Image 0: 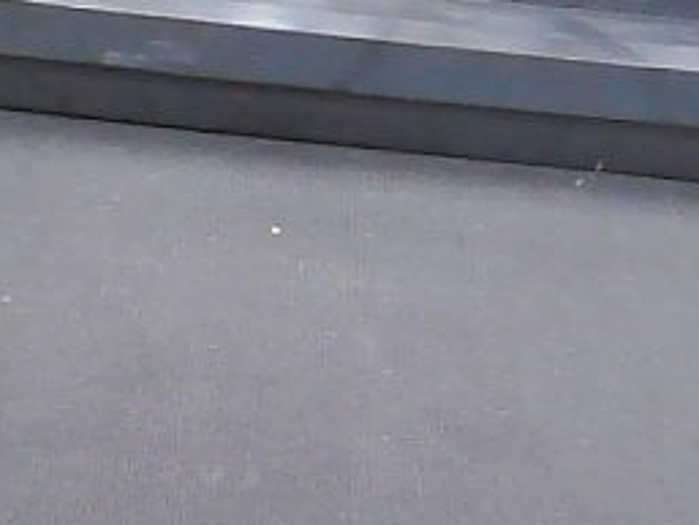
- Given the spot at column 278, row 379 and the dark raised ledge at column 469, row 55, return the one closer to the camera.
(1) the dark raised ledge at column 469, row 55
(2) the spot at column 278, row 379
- 2
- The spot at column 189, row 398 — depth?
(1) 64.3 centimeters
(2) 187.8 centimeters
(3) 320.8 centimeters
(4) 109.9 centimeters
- 1
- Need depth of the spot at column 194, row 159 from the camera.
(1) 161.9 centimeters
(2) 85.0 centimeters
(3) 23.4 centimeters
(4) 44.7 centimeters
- 2
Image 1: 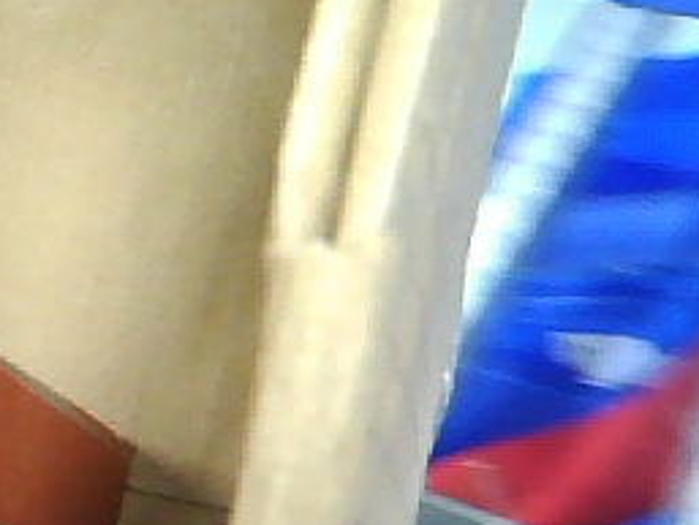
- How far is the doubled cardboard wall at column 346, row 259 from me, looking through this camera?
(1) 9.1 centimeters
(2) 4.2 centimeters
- 1
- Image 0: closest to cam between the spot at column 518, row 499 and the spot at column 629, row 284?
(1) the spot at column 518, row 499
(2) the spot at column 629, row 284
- 1
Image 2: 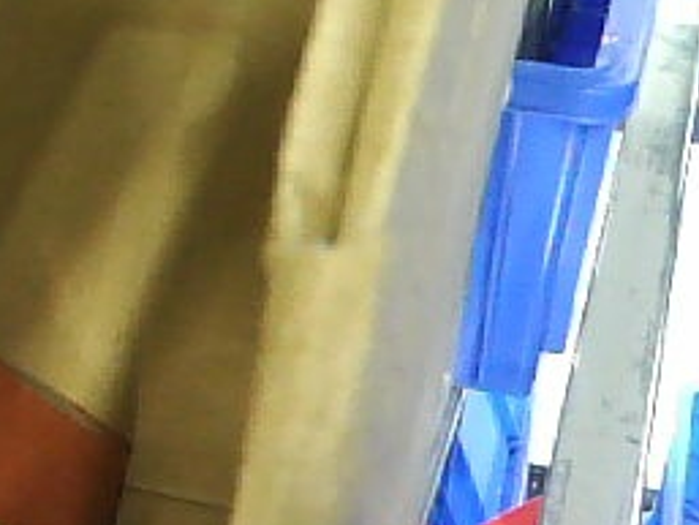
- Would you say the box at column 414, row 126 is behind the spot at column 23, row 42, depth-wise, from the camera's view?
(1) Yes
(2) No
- 2
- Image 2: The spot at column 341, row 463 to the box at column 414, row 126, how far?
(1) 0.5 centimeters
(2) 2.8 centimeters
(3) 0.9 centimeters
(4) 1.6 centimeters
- 2
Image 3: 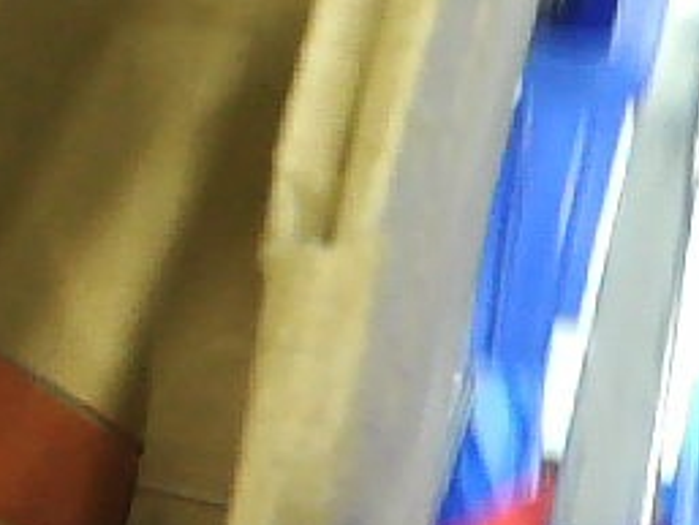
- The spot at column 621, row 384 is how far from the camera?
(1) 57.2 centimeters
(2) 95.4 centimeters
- 1
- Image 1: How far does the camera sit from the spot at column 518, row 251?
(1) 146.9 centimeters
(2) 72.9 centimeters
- 2
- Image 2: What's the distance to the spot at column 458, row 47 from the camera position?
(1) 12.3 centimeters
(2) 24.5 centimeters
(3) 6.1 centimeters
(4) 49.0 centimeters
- 1
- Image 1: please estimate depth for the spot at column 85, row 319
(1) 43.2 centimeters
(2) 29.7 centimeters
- 2
